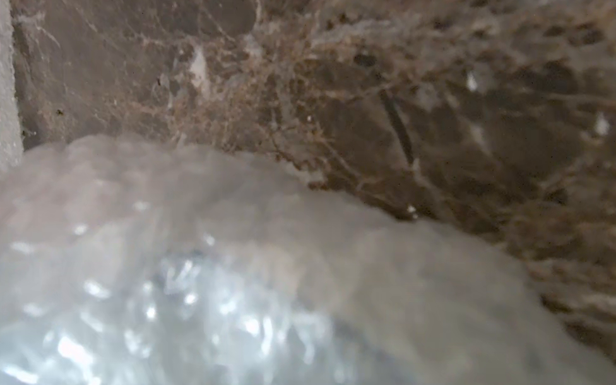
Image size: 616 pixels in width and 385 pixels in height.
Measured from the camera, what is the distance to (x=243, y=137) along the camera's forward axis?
0.414ft

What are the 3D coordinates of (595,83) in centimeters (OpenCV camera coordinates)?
(4.8, -1.7, 7.2)

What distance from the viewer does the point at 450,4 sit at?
8.2 centimetres

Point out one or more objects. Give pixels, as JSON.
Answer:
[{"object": "wrap", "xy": [105, 302]}]

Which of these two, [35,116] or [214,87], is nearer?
[214,87]

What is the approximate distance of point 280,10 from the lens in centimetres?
10.6

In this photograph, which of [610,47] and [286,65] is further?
[286,65]

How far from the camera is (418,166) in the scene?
0.095 metres

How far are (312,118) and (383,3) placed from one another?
0.104 ft

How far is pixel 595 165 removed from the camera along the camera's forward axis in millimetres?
76

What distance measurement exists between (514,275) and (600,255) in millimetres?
14

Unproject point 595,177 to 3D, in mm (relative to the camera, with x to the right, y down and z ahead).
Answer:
(49, -3, 76)

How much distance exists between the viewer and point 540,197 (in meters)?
0.082

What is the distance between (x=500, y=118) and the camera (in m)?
0.083

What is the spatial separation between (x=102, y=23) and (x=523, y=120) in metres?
0.151

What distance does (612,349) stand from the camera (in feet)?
0.272

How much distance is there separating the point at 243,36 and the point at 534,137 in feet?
0.250

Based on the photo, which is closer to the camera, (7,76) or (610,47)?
(610,47)
